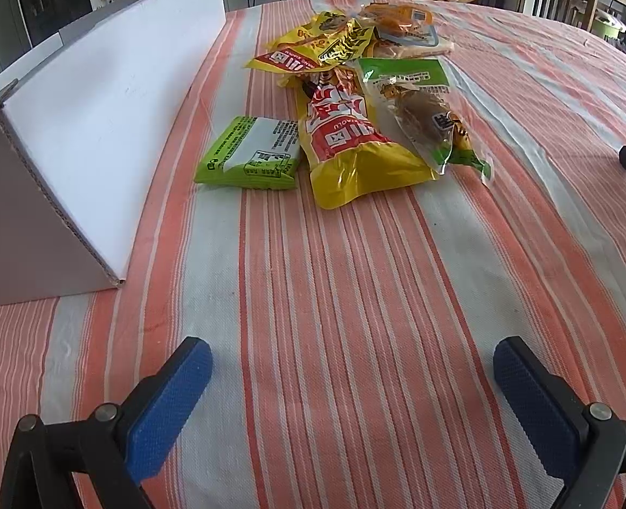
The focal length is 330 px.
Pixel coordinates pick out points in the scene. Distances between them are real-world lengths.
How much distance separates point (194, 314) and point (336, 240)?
0.069 metres

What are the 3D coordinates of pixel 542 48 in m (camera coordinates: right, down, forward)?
(0.307, -0.285, 0.308)

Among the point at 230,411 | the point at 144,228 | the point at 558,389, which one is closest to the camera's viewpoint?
the point at 558,389

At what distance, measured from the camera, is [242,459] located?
0.315 ft

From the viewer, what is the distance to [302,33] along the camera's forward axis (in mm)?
247

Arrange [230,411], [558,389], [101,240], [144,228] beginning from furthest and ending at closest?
[144,228], [101,240], [230,411], [558,389]

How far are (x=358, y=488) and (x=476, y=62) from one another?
14.05 inches

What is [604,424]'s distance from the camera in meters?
0.047

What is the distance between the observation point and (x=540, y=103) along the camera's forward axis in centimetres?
21.6

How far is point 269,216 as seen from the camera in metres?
0.159

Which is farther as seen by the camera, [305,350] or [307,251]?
[307,251]

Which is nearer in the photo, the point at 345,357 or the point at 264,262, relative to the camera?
the point at 345,357

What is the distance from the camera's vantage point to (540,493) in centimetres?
7.2

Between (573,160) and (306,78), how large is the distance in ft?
0.644

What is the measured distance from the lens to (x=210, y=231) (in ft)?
0.517

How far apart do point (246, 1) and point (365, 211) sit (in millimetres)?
2646

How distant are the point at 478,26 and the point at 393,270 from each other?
1.473 ft

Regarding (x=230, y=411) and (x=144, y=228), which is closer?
(x=230, y=411)

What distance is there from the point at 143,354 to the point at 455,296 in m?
0.131

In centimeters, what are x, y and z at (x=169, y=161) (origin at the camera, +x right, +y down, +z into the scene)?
(-9.7, -6.0, 19.9)

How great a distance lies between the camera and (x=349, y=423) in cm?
10.1

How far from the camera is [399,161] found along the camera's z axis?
15.0 centimetres

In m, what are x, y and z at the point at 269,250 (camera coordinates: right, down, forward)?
(-0.019, -0.002, 0.147)
